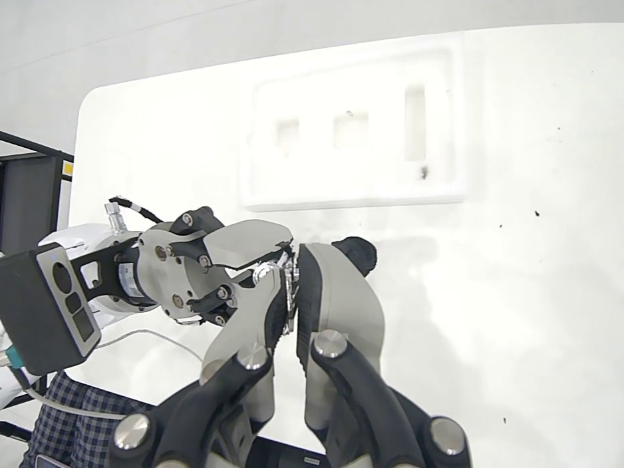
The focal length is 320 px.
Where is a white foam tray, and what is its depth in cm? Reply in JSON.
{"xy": [351, 196], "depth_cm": 42.1}
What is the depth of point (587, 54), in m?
0.36
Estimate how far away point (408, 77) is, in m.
0.40
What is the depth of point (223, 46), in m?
1.23
